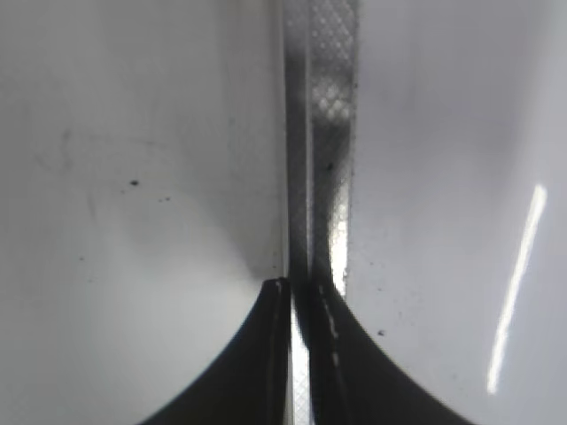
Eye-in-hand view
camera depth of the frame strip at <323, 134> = 10 centimetres
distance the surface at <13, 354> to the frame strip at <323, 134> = 11 centimetres
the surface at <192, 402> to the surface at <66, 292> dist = 7 centimetres
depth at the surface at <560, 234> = 12 centimetres
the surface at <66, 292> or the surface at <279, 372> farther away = The surface at <66, 292>
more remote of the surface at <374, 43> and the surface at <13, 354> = The surface at <13, 354>
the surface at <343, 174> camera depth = 11 centimetres
